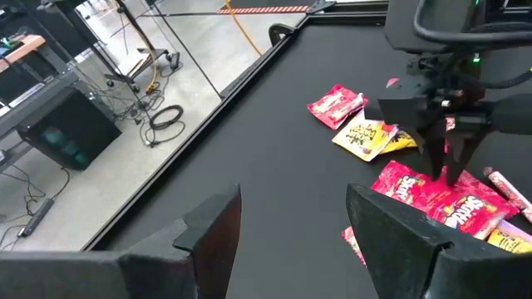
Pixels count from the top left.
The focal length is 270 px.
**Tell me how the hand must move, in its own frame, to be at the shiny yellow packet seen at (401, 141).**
Right by 176 millimeters, down by 58 millimeters and forward by 261 millimeters.

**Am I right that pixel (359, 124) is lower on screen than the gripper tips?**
No.

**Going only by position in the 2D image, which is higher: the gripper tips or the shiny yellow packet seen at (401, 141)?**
The shiny yellow packet seen at (401, 141).

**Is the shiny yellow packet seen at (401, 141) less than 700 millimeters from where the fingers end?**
Yes.

